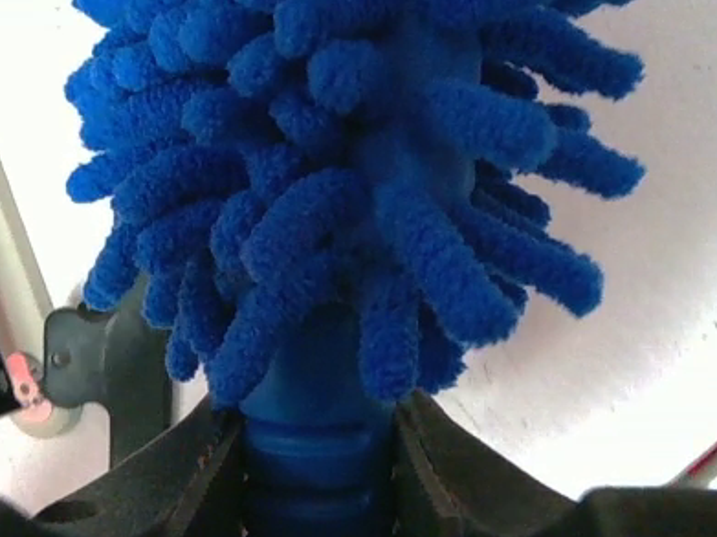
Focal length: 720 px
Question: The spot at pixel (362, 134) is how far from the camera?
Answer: Approximately 95 mm.

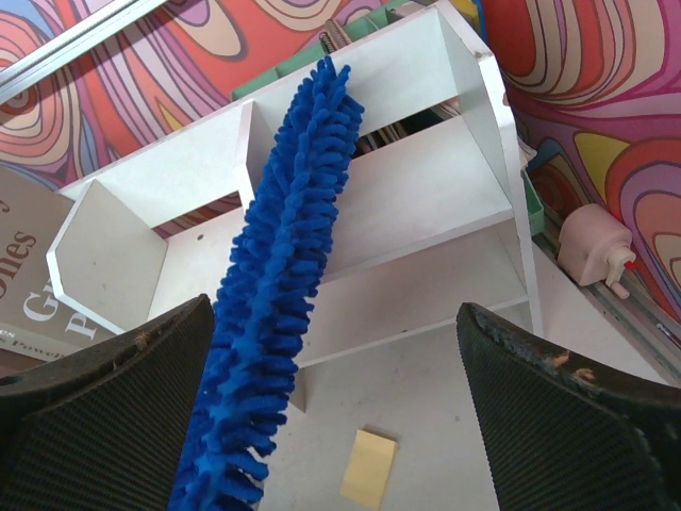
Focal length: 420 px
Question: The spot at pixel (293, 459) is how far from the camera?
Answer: Approximately 542 mm.

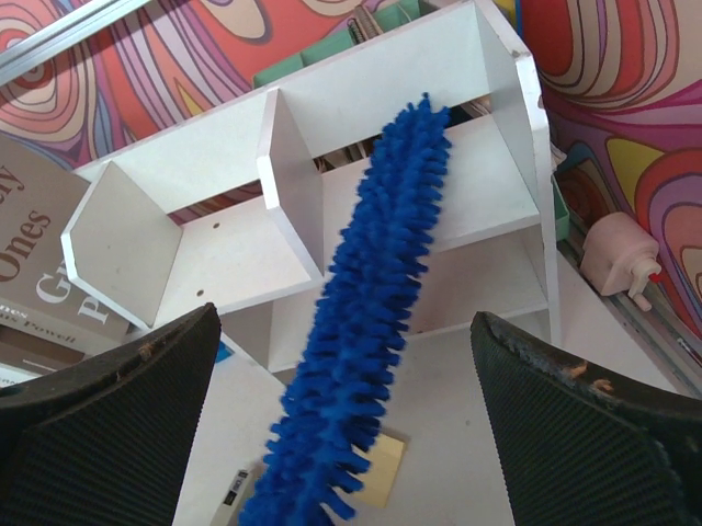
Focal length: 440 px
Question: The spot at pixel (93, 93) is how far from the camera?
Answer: Approximately 657 mm.

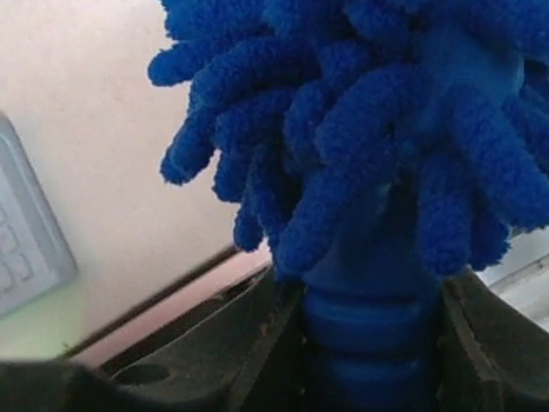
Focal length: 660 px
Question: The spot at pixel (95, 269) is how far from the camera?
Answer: Approximately 302 mm.

